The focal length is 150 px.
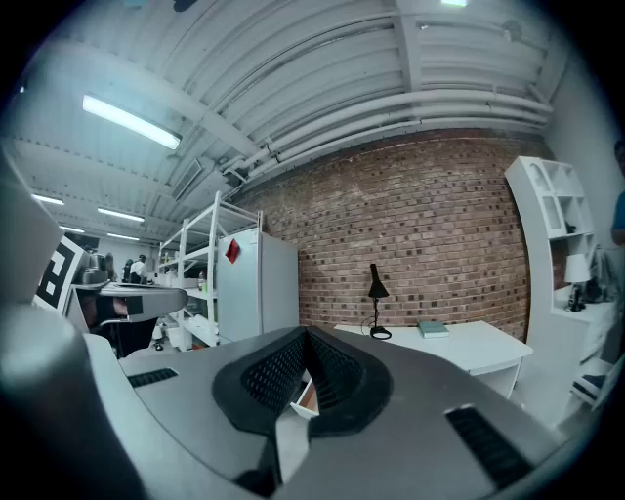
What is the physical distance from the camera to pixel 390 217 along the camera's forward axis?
115.0 cm

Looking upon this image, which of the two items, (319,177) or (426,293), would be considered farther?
(319,177)

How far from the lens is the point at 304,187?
5.176ft

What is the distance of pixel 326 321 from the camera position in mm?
1268

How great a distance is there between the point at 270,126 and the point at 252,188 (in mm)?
903

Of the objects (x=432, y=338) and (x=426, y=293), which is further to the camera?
(x=426, y=293)

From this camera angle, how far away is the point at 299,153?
143.3 cm

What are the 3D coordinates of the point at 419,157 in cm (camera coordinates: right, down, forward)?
(100.7, -88.5, 106.9)

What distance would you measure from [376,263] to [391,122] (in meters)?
1.381

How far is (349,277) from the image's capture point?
1.241 metres

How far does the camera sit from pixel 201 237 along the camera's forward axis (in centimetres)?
200.2

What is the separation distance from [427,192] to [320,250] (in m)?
1.084

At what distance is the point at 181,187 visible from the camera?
177.5cm

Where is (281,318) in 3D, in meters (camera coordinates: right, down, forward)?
(-0.237, 0.526, 1.098)

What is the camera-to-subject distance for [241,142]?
4.552 ft

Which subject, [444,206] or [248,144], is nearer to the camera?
[444,206]

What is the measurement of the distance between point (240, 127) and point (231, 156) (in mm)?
484

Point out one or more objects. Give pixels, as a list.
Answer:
- drawer (303, 395)
